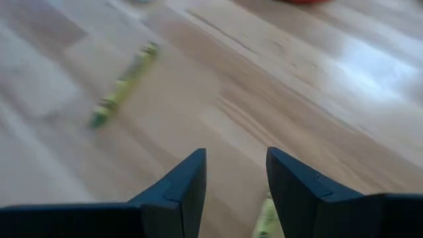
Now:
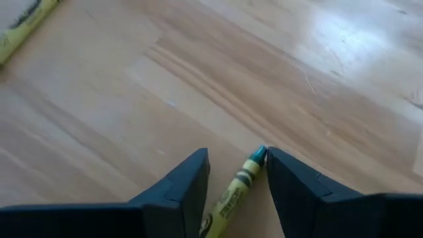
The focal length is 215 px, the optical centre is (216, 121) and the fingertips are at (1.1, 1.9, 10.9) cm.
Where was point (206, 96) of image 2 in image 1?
[258, 139]
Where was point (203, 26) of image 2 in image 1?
[256, 84]
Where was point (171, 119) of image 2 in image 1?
[232, 156]
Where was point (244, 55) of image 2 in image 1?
[288, 108]
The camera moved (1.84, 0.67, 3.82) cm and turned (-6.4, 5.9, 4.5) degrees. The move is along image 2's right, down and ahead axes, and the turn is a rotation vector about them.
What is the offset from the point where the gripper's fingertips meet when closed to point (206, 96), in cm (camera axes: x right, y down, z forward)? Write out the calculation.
In image 1: (258, 139)
Lens distortion: small
With the camera's turn undone = (258, 139) rotated by (6.4, -5.9, -4.5) degrees = (236, 112)
Parallax in x = 236 - 206 = 30 px
Pixels from centre = 236 - 216 = 20 px
Depth = (focal length * move right - pixels from centre * move ahead) / parallax = (215 * 1.84 - 20 * 3.82) / 30 = (395.6 - 76.4) / 30 = 319.2 / 30 = 10.6 cm
Right of the camera = (x - centre x) * depth / focal length = (206 - 216) * 10.6 / 215 = -0.5 cm
Down from the camera = (y - centre y) * depth / focal length = (96 - 121) * 10.6 / 215 = -1.2 cm
From the fingertips = (right, down, depth) - fingertips = (-0.5, -1.2, 10.6) - (1.1, 1.9, 10.9) = (-1.6, -3.1, -0.3) cm
Between the fingers? no
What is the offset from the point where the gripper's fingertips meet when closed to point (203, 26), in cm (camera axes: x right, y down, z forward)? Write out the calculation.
In image 1: (256, 84)
Lens distortion: small
With the camera's turn undone = (256, 84) rotated by (6.4, -5.9, -4.5) degrees = (230, 57)
Parallax in y = 57 - 26 = 31 px
Pixels from centre = 57 - 121 = -64 px
Depth = (focal length * move down - pixels from centre * move ahead) / parallax = (215 * 0.67 - (-64) * 3.82) / 31 = (144.05 - (-244.48)) / 31 = 388.53 / 31 = 12.5 cm
Right of the camera = (x - centre x) * depth / focal length = (203 - 216) * 12.5 / 215 = -0.8 cm
Down from the camera = (y - centre y) * depth / focal length = (26 - 121) * 12.5 / 215 = -5.5 cm
From the fingertips = (right, down, depth) - fingertips = (-0.8, -5.5, 12.5) - (1.1, 1.9, 10.9) = (-1.9, -7.4, 1.6) cm
Between the fingers? no
